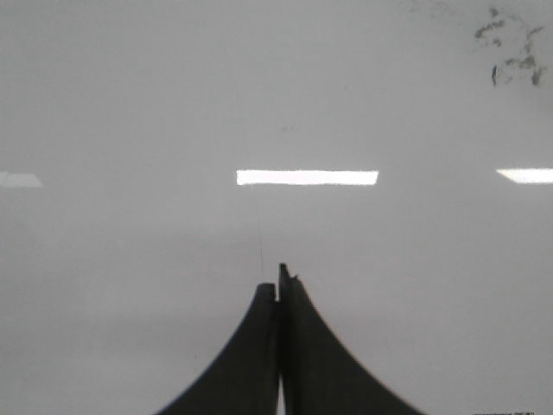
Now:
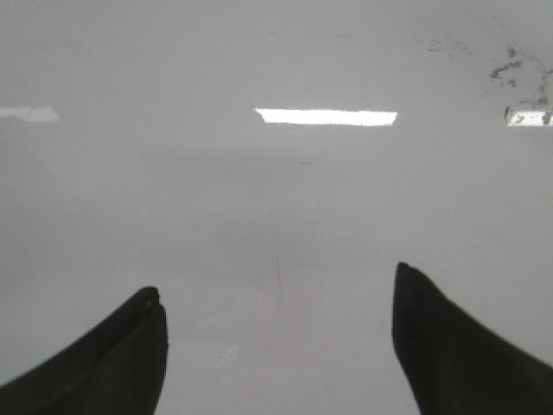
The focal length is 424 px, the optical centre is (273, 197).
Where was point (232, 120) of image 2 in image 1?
[207, 83]
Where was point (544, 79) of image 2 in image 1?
[529, 38]
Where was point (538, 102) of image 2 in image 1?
[526, 61]
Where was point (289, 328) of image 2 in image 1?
hidden
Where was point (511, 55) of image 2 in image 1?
[493, 15]
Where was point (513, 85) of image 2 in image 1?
[498, 44]
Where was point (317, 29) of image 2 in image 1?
out of view
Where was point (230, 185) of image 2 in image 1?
[205, 151]
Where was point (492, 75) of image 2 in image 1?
[476, 35]
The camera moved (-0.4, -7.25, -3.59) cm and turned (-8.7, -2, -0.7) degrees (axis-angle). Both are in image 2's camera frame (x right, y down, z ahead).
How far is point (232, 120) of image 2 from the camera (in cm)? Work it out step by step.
Same point in image 1: (207, 83)
Lens distortion: small
Corrected for the turn = (207, 83) rotated by (8.7, 2, 0.7) degrees = (221, 10)
Shift in y = 10 - 120 = -110 px
Pixels from centre = 10 - 197 = -187 px
Depth = (focal length * move down - pixels from centre * move ahead) / shift = (424 * (-7.25) - (-187) * (-3.59)) / (-110) = (-3074 - 671.33) / (-110) = -3745.33 / (-110) = 34.0 cm
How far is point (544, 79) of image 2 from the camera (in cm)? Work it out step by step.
Same point in image 1: (529, 38)
Lens distortion: small
Corrected for the turn = (529, 38) rotated by (8.7, 2, 0.7) degrees = (572, -42)
Shift in y = -42 - 79 = -121 px
Pixels from centre = -42 - 197 = -239 px
Depth = (focal length * move down - pixels from centre * move ahead) / shift = (424 * (-7.25) - (-239) * (-3.59)) / (-121) = (-3074 - 858.01) / (-121) = -3932.01 / (-121) = 32.5 cm
